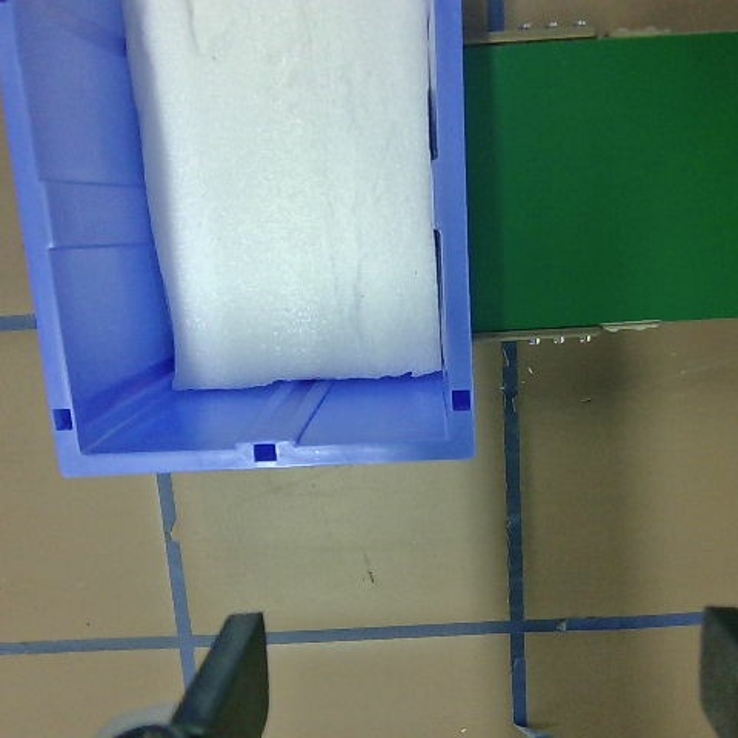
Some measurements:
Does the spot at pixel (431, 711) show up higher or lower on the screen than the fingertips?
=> The spot at pixel (431, 711) is lower in the frame.
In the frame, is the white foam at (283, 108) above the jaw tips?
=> Yes.
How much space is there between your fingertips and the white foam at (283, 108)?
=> 337 mm, roughly.
